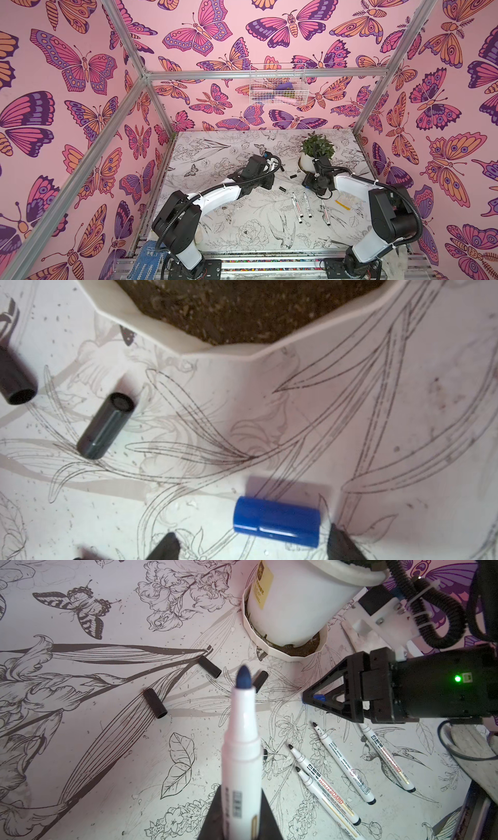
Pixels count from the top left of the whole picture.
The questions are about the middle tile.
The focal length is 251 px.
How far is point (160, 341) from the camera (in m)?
0.090
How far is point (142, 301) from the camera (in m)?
0.107
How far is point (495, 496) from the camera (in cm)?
8.2
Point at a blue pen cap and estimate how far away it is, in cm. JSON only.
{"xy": [277, 525], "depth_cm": 9.9}
